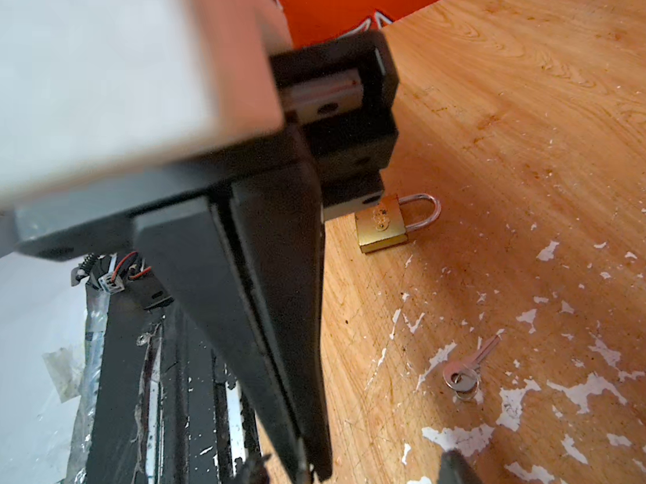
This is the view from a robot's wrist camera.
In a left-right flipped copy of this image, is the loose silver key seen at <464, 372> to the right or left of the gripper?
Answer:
Left.
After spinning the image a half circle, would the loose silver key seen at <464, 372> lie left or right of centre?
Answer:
Left.
